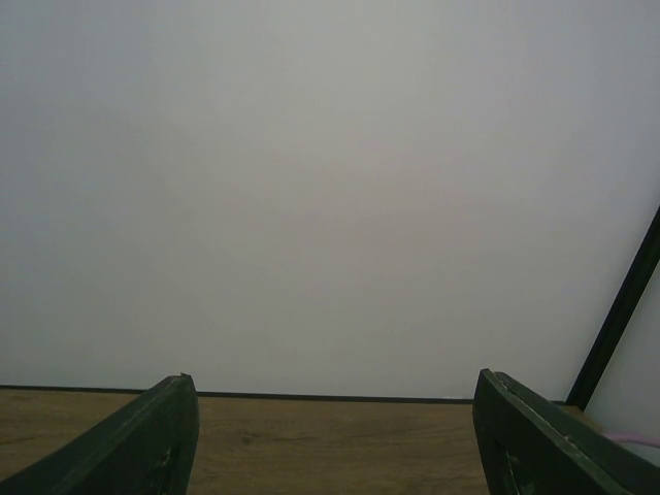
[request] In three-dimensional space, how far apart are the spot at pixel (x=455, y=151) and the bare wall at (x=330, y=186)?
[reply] 21.2 cm.
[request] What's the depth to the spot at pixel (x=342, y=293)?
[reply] 68.4 cm.
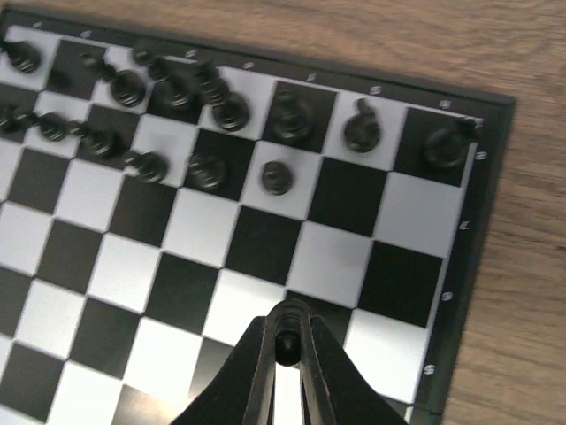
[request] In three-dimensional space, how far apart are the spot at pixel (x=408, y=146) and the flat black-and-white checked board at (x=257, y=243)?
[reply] 8.2 cm.
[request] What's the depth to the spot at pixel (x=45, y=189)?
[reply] 18.0 cm.
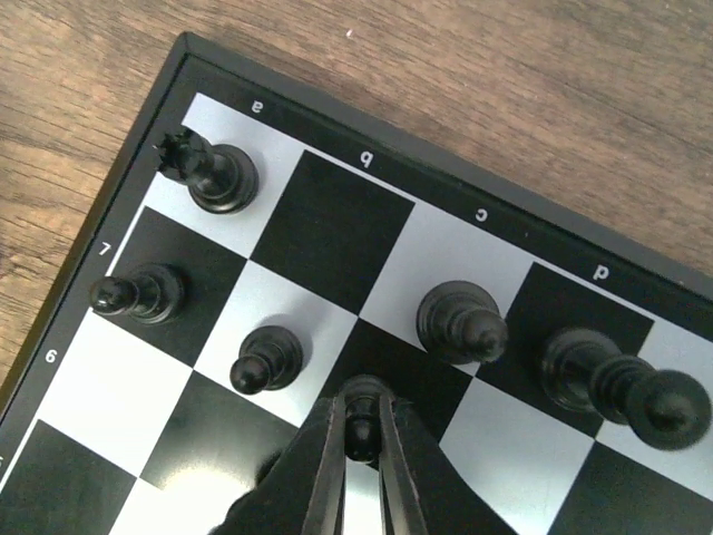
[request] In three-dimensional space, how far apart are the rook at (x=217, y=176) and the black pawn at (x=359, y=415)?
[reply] 6.1 cm.
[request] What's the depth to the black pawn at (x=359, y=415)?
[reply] 9.3 cm.
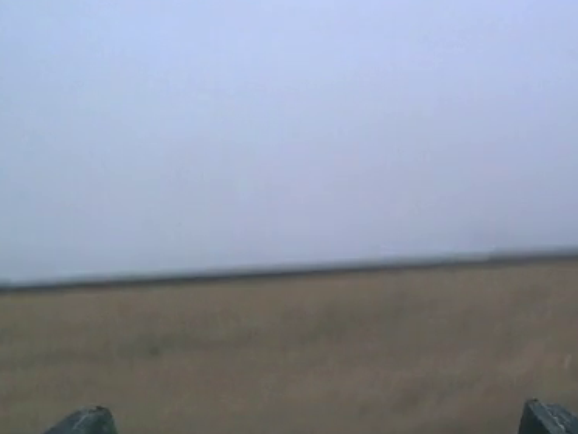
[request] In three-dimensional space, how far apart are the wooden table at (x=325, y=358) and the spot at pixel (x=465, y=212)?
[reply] 29.1 cm.
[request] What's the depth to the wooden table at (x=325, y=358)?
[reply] 59.6 cm.
